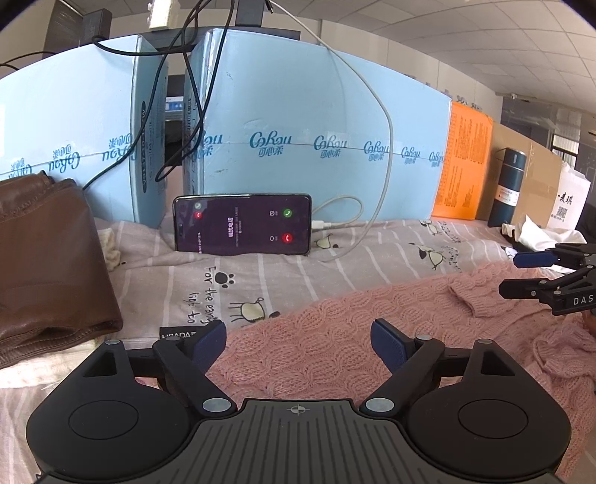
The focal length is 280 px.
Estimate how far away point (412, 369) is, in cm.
7.6
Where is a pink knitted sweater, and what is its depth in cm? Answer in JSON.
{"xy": [335, 343], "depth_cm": 20.2}
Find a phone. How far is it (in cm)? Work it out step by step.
Location: (242, 224)
Opposite edges: (173, 225), (311, 224)
Span in the image = √((311 − 173)² + (225 − 224)²) = 138 px
True span ≈ 16.4 cm
Depth = focal length × true span / span in the image = 280 × 16.4 / 138 = 33.3 cm
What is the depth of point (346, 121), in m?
0.35
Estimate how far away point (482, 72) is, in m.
3.43
